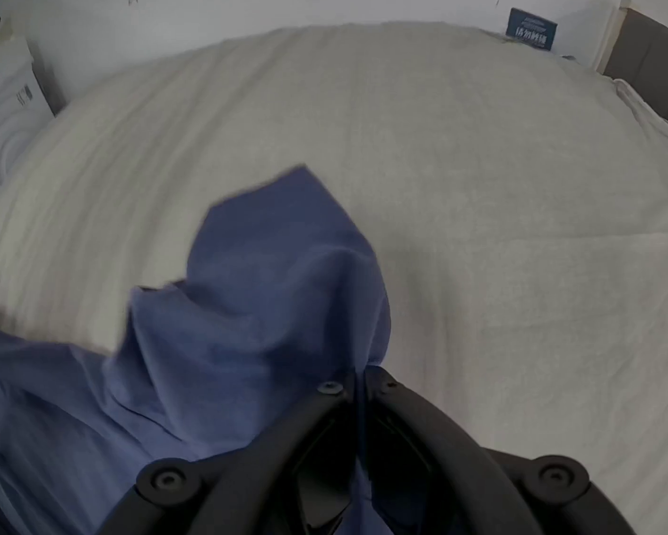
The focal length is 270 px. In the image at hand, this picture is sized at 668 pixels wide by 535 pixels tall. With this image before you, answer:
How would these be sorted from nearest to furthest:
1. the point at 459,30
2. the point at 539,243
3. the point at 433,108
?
1. the point at 539,243
2. the point at 433,108
3. the point at 459,30

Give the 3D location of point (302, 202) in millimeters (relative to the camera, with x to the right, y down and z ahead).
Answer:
(-22, -44, 177)

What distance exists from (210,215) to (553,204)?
263 mm

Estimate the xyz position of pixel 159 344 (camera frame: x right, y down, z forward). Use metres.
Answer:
(-0.107, 0.047, 0.139)

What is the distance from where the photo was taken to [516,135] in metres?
0.200

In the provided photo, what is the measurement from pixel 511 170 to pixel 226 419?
0.865 feet

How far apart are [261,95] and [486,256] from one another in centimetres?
29.3

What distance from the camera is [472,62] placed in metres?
0.304

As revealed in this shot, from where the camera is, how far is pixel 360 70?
0.936 ft

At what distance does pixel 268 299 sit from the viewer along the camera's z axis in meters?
0.144

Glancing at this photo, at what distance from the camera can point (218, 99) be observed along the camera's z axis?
0.278 meters

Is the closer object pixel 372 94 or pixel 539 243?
pixel 539 243

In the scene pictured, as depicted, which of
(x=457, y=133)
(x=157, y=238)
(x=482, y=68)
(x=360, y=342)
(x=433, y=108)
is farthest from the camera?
(x=482, y=68)

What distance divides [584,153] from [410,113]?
0.202 meters

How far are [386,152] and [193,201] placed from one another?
0.158 meters

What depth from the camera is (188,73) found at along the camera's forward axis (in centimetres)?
37.9

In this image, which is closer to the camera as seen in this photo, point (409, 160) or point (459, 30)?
point (409, 160)

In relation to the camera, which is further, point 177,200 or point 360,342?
point 177,200

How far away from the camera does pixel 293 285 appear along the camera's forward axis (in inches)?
5.56

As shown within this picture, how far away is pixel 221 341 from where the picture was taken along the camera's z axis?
13.6cm

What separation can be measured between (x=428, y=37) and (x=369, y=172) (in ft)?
1.534

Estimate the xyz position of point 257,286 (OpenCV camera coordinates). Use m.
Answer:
(-0.043, 0.011, 0.150)

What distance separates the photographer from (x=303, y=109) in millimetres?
240
